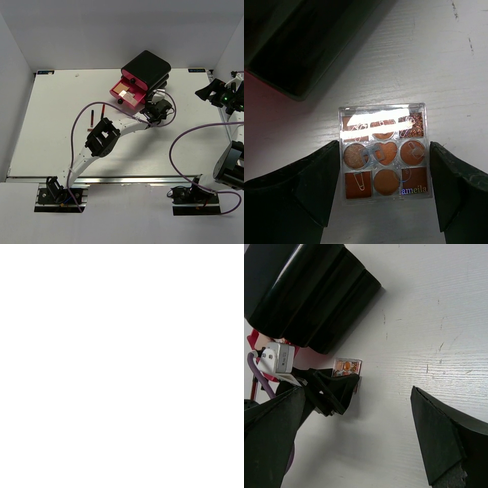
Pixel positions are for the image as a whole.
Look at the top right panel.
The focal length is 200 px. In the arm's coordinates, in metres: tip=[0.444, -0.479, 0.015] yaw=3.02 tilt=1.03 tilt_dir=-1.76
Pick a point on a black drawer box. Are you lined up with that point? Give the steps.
Black drawer box: at (295, 41)
Where the gripper would land, going straight down: (385, 146)
Offset right in the picture ≈ -0.047 m
Offset up in the picture ≈ 0.048 m
Picture right, in the arm's axes = (cos(yaw), sin(yaw)) = (cos(3.02), sin(3.02)) = (-0.993, 0.121)
Picture up, in the arm's axes = (-sin(yaw), cos(yaw)) = (-0.121, -0.993)
Move = offset right × picture right + offset up × picture up = -0.047 × (-0.993, 0.121) + 0.048 × (-0.121, -0.993) = (0.041, -0.053) m
Goal = tip + move = (0.444, -0.479) + (0.041, -0.053) = (0.485, -0.532) m
Distance to move = √(0.041² + (-0.053)²) = 0.067 m
Lined up (within 0.02 m)? 0.067 ≥ 0.02, so no
